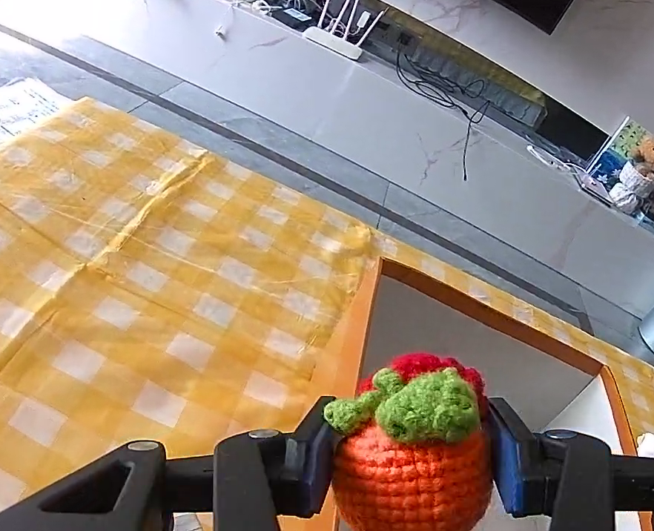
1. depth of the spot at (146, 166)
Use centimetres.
54.7 cm.
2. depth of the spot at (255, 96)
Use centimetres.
173.5 cm.
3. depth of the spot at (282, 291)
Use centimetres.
48.8 cm.
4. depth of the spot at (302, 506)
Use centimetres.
9.9 cm.
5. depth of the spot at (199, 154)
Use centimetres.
61.0 cm.
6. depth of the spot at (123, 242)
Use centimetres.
44.8 cm.
